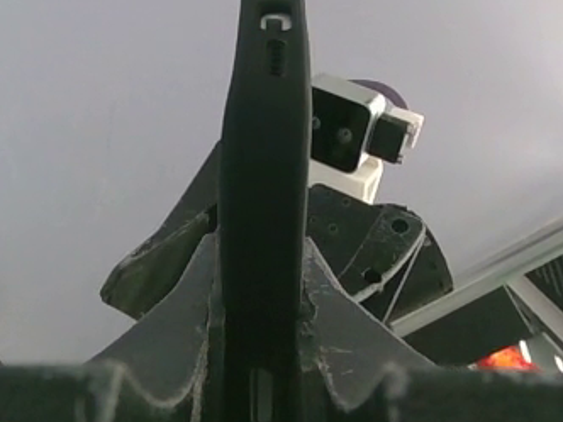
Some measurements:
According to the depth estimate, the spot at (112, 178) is 79.8 cm from the camera.
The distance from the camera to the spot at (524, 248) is 94.5 cm.
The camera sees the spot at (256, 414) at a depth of 10.5 cm.
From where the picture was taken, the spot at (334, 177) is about 34.7 cm away.
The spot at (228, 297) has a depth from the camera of 10.0 cm.
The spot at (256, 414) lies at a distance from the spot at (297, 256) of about 2.6 cm.
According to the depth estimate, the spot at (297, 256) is 9.9 cm from the camera.
